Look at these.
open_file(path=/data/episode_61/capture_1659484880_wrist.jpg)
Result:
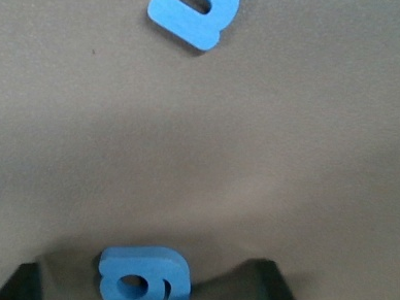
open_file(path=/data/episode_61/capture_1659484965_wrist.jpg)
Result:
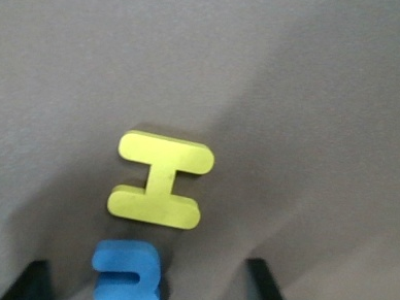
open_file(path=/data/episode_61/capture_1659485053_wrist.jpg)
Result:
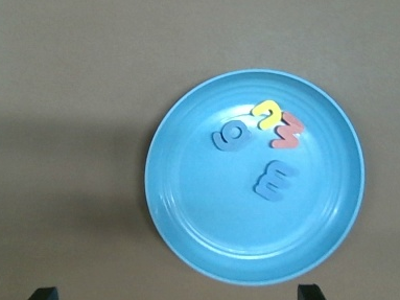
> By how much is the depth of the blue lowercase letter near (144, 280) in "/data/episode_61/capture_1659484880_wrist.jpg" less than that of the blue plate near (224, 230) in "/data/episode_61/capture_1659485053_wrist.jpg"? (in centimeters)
23.4
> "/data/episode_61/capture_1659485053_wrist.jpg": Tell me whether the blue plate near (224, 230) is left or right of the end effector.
right
